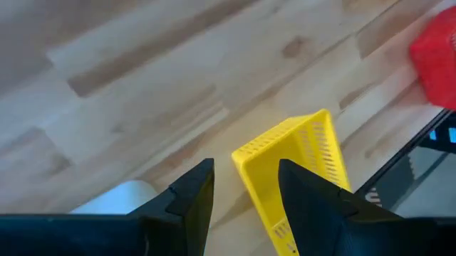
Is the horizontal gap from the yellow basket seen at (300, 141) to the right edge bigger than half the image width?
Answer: no
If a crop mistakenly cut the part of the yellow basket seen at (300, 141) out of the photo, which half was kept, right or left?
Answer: left
